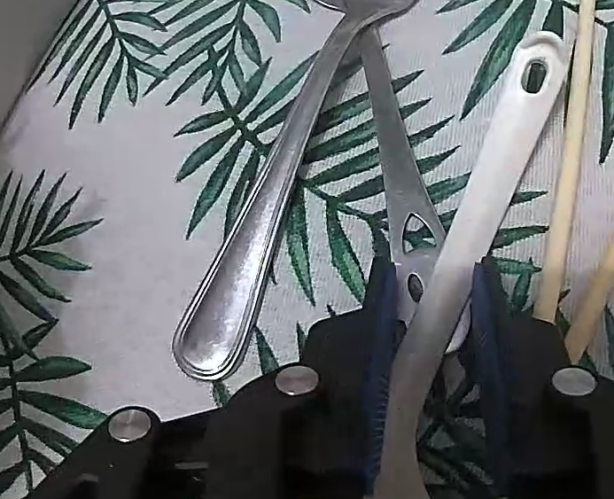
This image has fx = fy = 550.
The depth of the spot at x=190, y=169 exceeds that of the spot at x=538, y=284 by 3.6 centimeters.
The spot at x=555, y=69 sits 14.3 centimeters from the camera.
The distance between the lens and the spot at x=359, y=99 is 15.7 centimeters.
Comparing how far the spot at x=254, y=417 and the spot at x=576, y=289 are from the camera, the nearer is the spot at x=254, y=417.
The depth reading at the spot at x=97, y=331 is 14.9 centimeters.
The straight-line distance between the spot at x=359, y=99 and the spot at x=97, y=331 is 10.3 centimeters.
